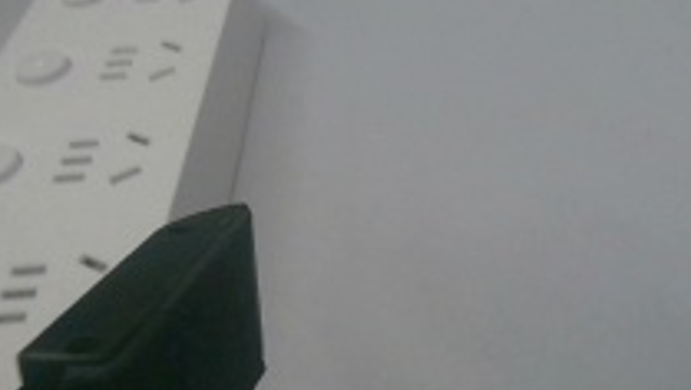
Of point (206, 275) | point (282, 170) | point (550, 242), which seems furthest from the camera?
point (282, 170)

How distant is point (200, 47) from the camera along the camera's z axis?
22.7cm

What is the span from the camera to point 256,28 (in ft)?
0.904

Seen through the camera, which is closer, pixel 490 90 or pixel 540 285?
pixel 540 285

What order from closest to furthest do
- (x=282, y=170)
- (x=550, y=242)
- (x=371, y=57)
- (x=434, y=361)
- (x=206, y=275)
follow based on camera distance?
(x=206, y=275) < (x=434, y=361) < (x=550, y=242) < (x=282, y=170) < (x=371, y=57)

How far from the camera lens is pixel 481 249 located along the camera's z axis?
0.646ft

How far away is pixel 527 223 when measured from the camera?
7.91 inches

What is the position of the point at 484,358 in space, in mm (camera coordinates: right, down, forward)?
(34, 40, 173)

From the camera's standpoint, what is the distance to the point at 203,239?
3.55 inches

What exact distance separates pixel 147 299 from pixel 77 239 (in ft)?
0.351

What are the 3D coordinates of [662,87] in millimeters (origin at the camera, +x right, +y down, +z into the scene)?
(109, -37, 235)

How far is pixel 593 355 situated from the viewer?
0.169 meters

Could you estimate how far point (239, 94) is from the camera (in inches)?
9.62

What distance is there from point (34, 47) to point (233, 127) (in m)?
0.065

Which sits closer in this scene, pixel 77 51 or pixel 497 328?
pixel 497 328

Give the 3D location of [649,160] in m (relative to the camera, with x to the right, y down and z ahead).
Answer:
(0.094, -0.011, 0.211)

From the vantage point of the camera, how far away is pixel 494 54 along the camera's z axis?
260 mm

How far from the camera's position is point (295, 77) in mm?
264

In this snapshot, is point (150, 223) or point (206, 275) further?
point (150, 223)

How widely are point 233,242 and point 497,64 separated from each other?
185 millimetres

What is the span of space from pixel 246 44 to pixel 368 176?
72 mm

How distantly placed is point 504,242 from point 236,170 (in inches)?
3.44

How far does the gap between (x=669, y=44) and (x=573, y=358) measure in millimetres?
141
